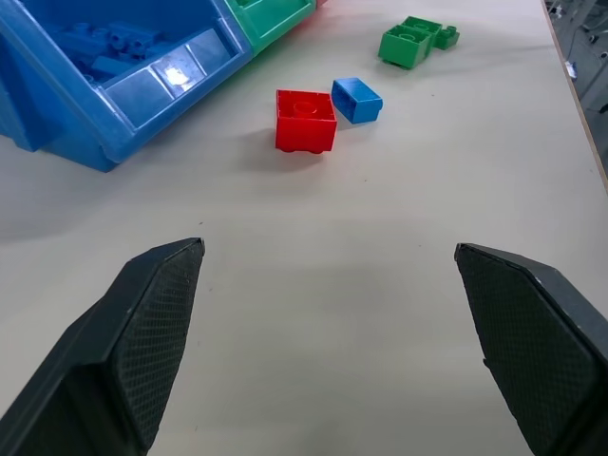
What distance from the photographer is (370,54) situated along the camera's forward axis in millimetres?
313

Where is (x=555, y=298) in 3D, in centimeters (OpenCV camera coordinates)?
(4.6, 1.3, 6.7)

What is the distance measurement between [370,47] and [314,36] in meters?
0.050

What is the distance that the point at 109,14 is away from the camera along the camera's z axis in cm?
23.5

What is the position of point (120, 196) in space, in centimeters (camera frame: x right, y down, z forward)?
(-8.4, -1.5, 17.1)

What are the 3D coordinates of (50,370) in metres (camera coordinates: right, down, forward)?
(-0.038, 0.021, 0.055)

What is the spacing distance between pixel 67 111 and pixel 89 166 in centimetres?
3.4

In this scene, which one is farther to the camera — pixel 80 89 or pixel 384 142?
pixel 384 142

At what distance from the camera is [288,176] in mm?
195

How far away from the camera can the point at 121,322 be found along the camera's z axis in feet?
0.201

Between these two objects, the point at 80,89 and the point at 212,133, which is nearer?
the point at 80,89

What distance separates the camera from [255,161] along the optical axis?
0.200 metres

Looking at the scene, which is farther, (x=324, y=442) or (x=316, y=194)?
(x=316, y=194)

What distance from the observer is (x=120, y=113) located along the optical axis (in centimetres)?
14.7

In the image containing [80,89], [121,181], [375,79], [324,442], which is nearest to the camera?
[324,442]

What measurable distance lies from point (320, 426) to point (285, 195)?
0.353 ft

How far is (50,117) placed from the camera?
0.160 metres

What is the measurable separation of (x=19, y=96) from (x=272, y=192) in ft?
0.372

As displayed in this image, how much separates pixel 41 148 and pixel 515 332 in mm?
213

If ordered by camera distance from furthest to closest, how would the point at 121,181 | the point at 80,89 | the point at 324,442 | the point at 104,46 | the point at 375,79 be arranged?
the point at 375,79 → the point at 104,46 → the point at 121,181 → the point at 80,89 → the point at 324,442

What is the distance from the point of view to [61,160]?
18.3 cm

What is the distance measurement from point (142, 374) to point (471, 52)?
0.381 m

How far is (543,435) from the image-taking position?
0.218ft
